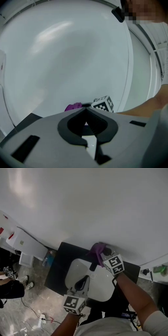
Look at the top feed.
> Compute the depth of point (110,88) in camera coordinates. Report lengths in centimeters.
37
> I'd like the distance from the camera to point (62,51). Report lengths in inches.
11
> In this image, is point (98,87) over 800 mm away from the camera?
No.
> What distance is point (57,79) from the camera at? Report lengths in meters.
0.30
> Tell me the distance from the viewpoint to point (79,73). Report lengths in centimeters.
32
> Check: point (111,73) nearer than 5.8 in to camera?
No.
